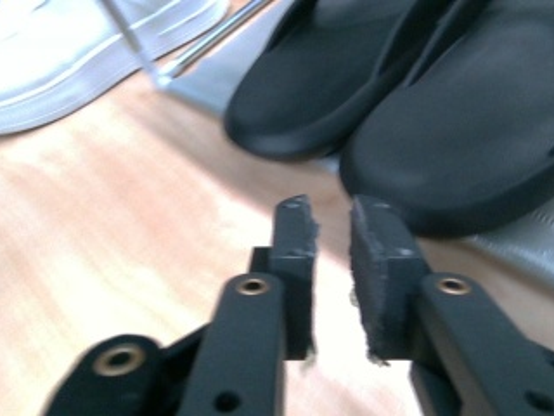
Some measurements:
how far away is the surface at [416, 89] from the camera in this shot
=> ~7.2 inches
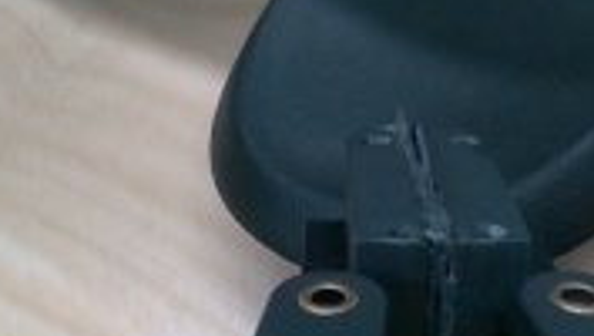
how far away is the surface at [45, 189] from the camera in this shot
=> ~7.7 inches
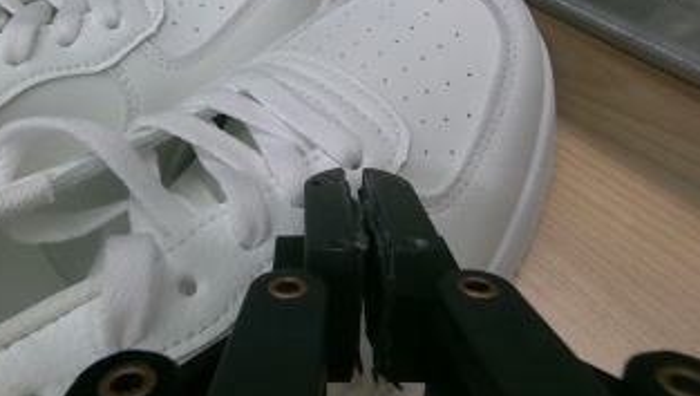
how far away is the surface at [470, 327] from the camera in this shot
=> ~2.6 inches
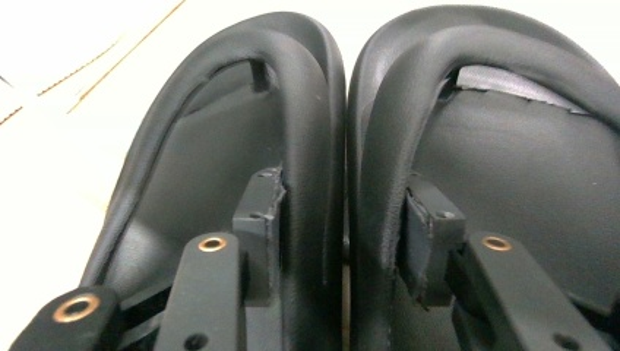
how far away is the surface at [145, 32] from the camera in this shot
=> ~11.1 inches
